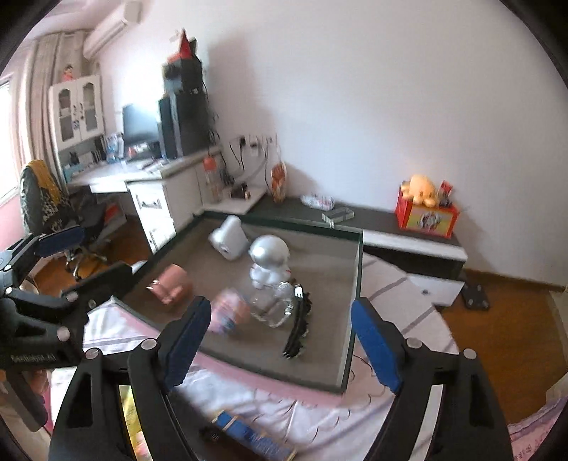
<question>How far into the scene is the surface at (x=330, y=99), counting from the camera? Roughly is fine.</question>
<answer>The depth is 92 cm.</answer>
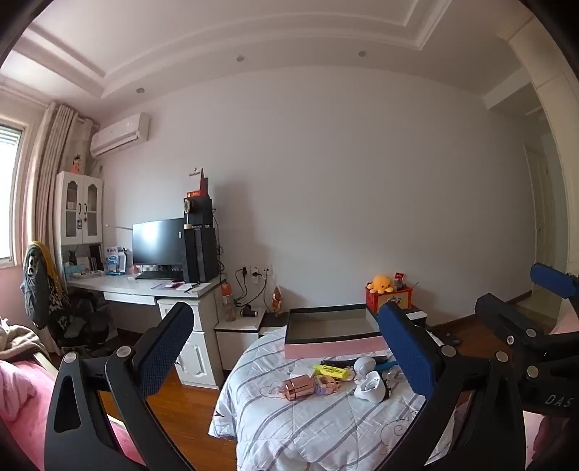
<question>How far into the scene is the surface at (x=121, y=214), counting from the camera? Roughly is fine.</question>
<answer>The depth is 175 cm.</answer>
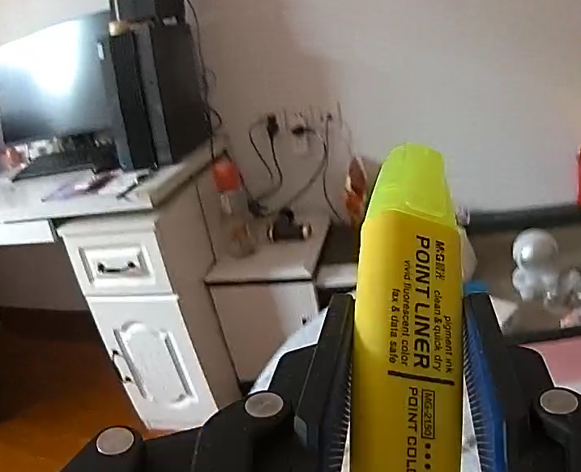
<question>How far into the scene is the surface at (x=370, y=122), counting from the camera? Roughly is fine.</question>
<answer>The depth is 142 cm.</answer>
